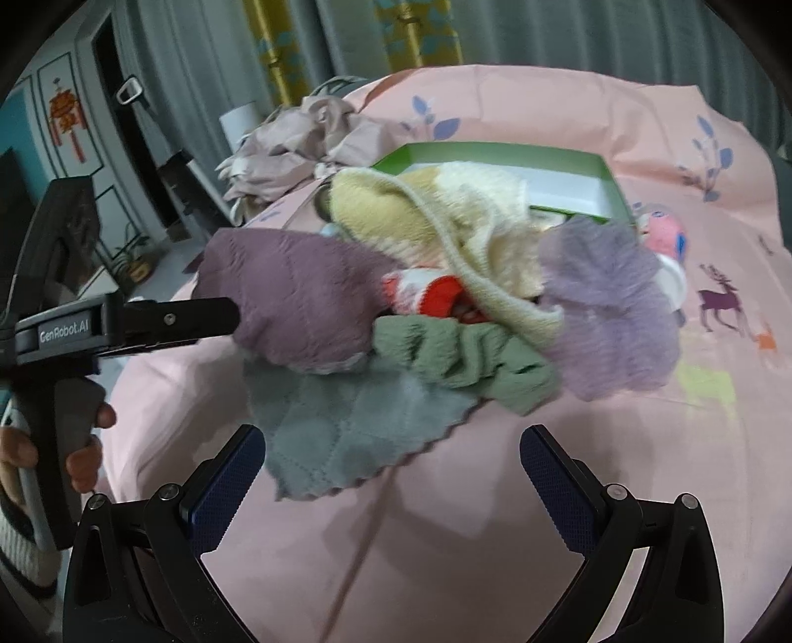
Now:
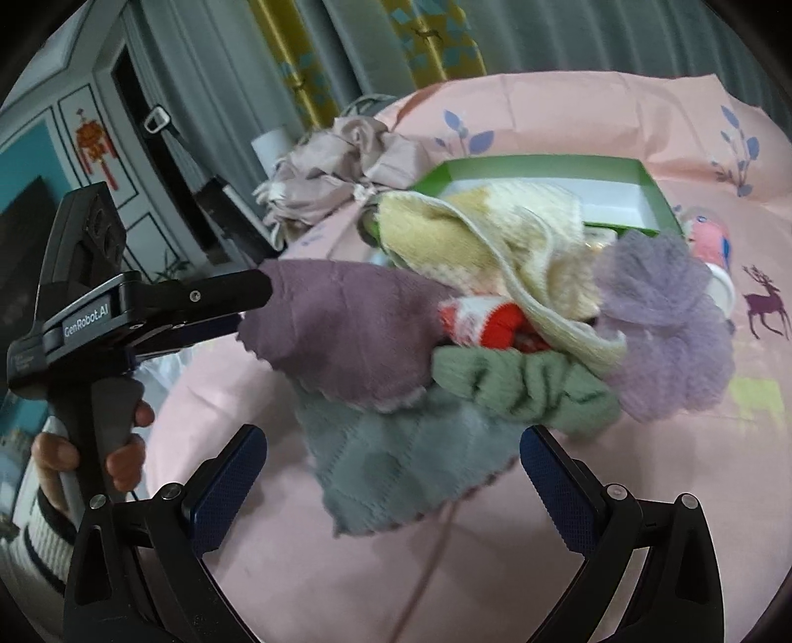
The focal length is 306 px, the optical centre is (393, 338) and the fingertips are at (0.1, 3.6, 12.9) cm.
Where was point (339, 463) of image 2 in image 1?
[282, 427]
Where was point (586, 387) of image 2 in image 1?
[523, 358]
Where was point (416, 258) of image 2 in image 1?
[363, 231]
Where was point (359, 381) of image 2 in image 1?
[300, 346]
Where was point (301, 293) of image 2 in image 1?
[250, 260]
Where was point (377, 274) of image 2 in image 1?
[325, 244]
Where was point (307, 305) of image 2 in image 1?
[255, 272]
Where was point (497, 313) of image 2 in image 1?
[437, 284]
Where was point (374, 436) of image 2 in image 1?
[315, 400]
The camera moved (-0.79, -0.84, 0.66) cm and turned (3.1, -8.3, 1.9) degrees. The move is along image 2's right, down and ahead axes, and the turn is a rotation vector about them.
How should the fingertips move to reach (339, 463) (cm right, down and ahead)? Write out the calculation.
Match in image 1: (282, 427)
Lens distortion: too large to triangulate
Depth ~ 15.7 cm
Right of the camera ~ -2.9 cm
Down from the camera ~ 6.9 cm
From the fingertips = (right, down, depth) - fingertips = (-2.9, 6.9, 15.7) - (0.1, 3.6, 12.9) = (-3.0, 3.3, 2.8) cm
Between the fingers? no
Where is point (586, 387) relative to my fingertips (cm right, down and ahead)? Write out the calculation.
Match in image 1: (523, 358)
Lens distortion: too large to triangulate
Depth ~ 12.6 cm
Right of the camera ~ 9.4 cm
Down from the camera ~ 2.3 cm
From the fingertips = (right, down, depth) - fingertips = (9.4, 2.3, 12.6) - (0.1, 3.6, 12.9) = (9.3, -1.3, -0.3) cm
Between the fingers? no
